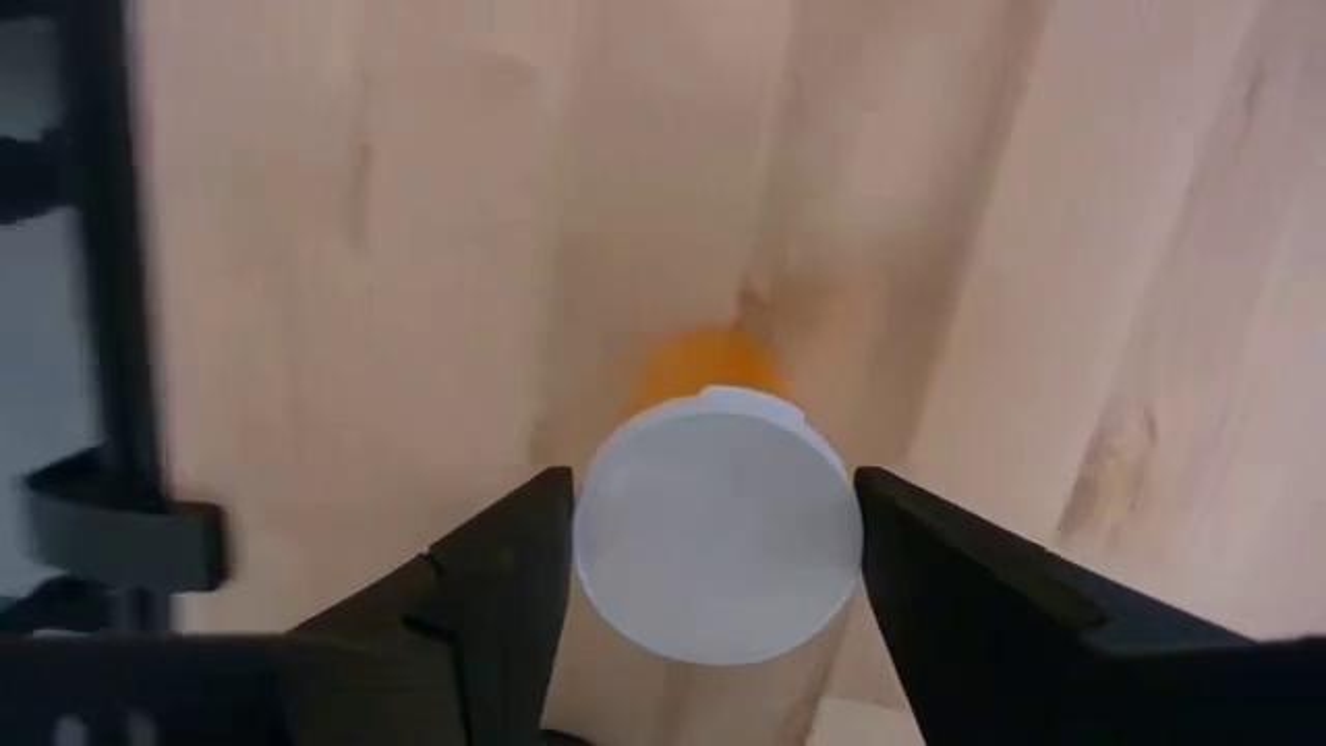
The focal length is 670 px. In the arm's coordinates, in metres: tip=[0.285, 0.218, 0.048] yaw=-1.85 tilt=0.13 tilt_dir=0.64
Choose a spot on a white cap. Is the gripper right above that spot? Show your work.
White cap: pixel (715, 508)
Where the gripper would land: (722, 490)
Offset right in the picture ≈ -0.001 m
Offset up in the picture ≈ 0.002 m
Picture right, in the arm's axes = (cos(yaw), sin(yaw)) = (cos(-1.85), sin(-1.85)) = (-0.276, -0.961)
Picture up, in the arm's axes = (-sin(yaw), cos(yaw)) = (0.961, -0.276)
Move = offset right · picture right + offset up · picture up = -0.001 · (-0.276, -0.961) + 0.002 · (0.961, -0.276) = (0.002, 0.000) m
Goal = tip + move = (0.285, 0.218) + (0.002, 0.000) = (0.287, 0.218) m
Distance to move = √(0.002² + 0.000²) = 0.002 m
Lined up (within 0.02 m)? 0.002 < 0.02, so yes
